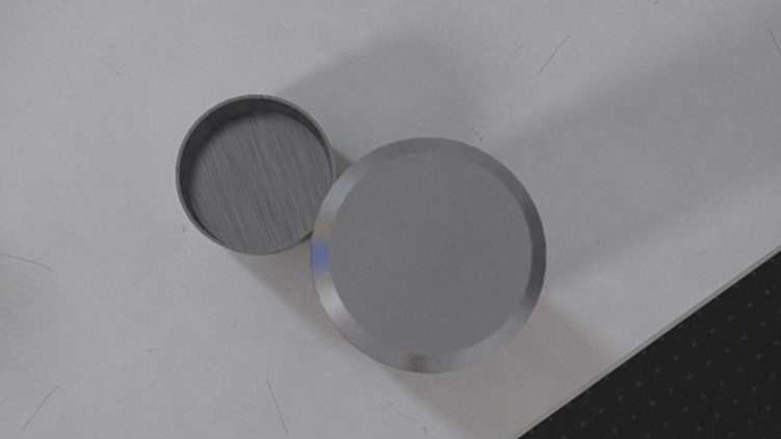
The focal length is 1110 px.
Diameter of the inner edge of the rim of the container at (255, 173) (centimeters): 5
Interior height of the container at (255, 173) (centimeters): 2
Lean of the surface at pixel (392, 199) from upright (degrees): 90
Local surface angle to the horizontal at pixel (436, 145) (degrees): 45
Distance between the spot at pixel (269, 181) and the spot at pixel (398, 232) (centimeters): 14
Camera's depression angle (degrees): 84
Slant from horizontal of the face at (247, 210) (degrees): 0
